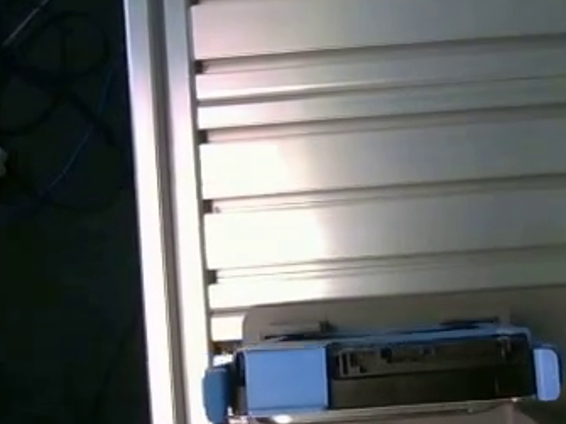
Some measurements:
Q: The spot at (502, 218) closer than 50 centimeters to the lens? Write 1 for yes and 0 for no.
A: 1
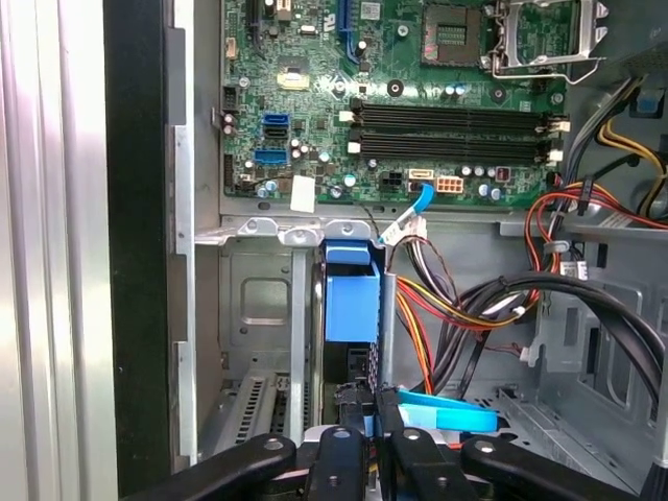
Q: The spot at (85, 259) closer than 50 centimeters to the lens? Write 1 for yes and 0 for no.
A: 1
